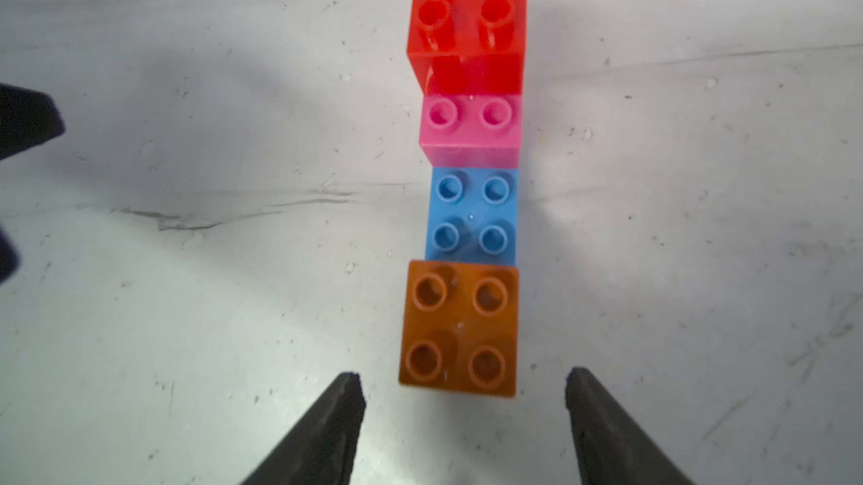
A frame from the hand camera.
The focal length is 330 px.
1. my fingertips and the red brick located at (469, 4): how far apart in millimeters? Number only.
101
2. my fingertips and the light-blue brick located at (471, 215): how far apart in millimeters? Number only.
50
3. my fingertips and the orange-brown brick located at (460, 329): how far apart in millimeters? Number only.
20
4. my fingertips and the pink brick located at (469, 129): how far apart in millimeters? Number only.
72
